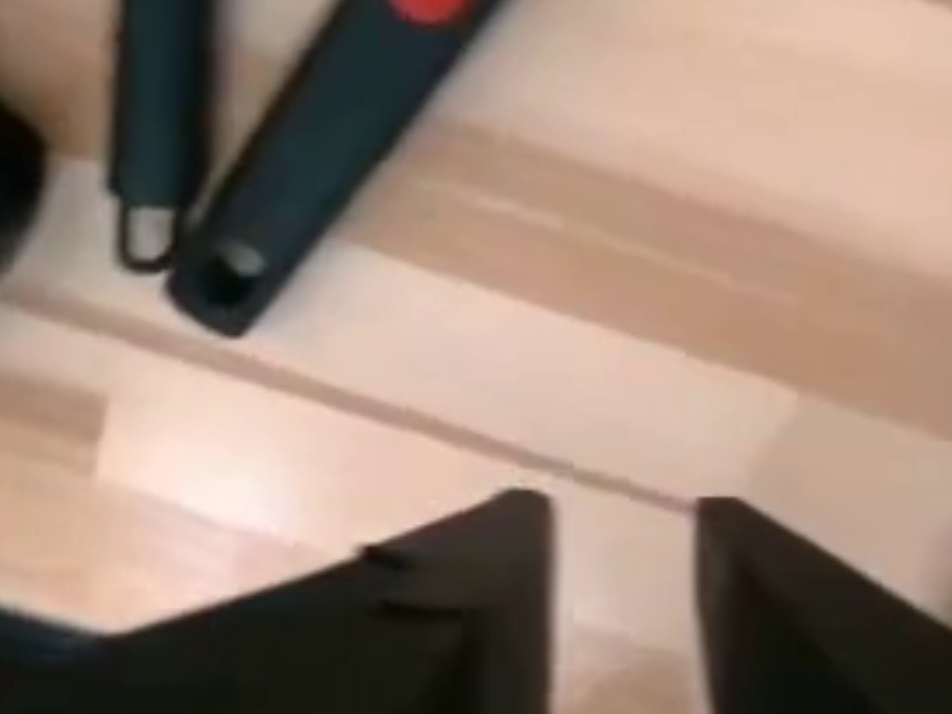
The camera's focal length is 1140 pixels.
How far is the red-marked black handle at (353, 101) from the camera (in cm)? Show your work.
True span ≈ 2.3 cm
Edges: (302, 63), (400, 136)
Apparent span = √((400 - 302)² + (136 - 63)²) = 122 px
Depth = focal length · true span / apparent span = 1140 · 2.3 / 122 = 21.5 cm
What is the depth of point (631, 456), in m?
0.284
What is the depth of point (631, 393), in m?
0.275
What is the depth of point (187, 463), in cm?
29.4
